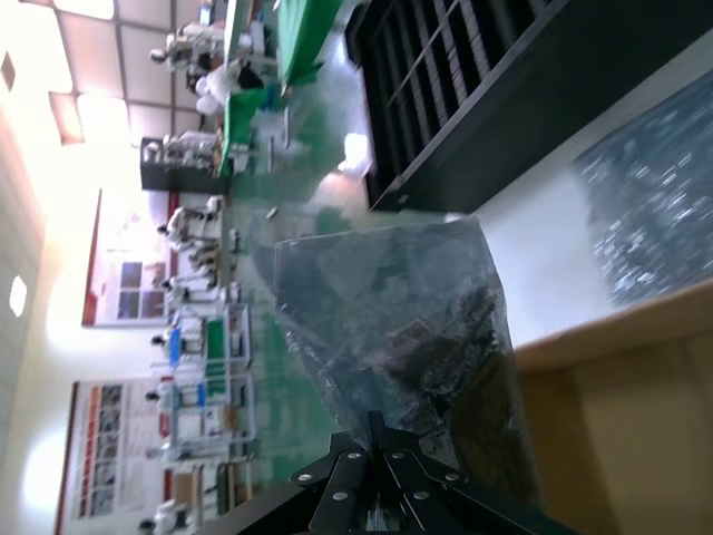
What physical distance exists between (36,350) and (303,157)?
5.220 meters

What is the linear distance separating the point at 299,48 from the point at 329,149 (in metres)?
1.850

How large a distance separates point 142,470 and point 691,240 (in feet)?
24.273

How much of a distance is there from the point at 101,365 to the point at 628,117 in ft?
24.778

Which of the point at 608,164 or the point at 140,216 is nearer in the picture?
the point at 608,164

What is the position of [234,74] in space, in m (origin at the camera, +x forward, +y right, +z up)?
(4.666, -1.276, 2.052)

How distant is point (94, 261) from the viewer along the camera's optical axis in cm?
698.0

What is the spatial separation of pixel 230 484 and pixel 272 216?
135.95 inches

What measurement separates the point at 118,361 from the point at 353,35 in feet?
23.638

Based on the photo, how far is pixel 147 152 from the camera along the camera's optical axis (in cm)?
669.3

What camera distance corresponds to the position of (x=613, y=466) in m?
0.422

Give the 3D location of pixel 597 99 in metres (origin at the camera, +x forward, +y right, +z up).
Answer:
(0.437, 0.247, 0.167)

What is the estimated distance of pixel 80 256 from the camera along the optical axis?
6.950m

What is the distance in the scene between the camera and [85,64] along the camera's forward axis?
6524 mm

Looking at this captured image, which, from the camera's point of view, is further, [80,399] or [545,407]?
[80,399]

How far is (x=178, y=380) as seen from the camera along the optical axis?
619.3 cm

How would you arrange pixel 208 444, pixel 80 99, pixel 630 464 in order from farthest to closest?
1. pixel 80 99
2. pixel 208 444
3. pixel 630 464

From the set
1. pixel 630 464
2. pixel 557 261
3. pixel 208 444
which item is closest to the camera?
pixel 630 464

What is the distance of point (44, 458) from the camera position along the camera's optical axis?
19.533 feet

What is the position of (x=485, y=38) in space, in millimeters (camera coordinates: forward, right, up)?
(466, 142, 244)

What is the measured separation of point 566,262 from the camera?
486 mm

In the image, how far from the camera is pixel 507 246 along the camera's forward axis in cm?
57.7

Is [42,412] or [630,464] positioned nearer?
[630,464]
